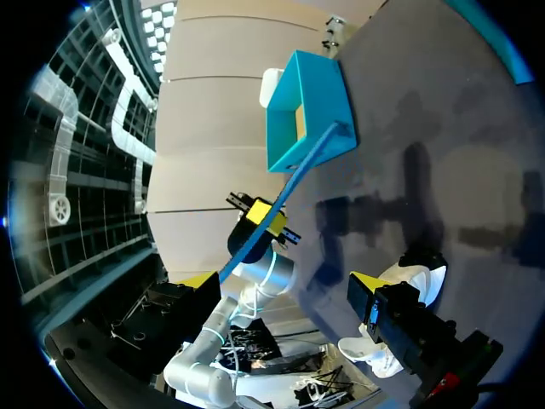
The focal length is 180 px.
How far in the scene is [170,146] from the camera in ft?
4.914

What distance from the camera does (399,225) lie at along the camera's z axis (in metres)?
0.294

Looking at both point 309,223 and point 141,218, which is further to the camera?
point 141,218

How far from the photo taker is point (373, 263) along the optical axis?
1.194ft

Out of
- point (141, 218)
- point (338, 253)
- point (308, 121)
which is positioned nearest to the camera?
point (308, 121)

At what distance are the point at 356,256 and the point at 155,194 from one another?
1722 mm

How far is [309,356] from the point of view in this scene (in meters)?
1.994

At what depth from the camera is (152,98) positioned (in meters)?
3.918

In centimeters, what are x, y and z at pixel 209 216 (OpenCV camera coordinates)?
(-69.3, 6.6, 154.6)

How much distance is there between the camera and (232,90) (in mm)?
1510

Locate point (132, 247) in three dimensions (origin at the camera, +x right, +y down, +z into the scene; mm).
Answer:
(-5123, 1274, 4321)

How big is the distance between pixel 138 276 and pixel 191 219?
547.5 centimetres

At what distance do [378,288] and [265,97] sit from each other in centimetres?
183.9

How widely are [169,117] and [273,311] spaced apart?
8.207ft

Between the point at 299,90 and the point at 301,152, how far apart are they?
0.309m

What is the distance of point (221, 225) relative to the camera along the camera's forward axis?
1614 mm

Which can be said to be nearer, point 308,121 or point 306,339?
point 308,121

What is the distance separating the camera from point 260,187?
5.683 ft

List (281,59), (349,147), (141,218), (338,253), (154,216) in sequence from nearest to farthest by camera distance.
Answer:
(349,147), (338,253), (154,216), (281,59), (141,218)

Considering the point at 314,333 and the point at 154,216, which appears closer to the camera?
the point at 154,216

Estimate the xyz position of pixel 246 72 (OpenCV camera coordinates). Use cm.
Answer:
(-40.4, -146.1, 146.2)

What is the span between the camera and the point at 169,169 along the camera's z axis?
1481mm

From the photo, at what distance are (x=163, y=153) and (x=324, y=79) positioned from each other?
1.782m
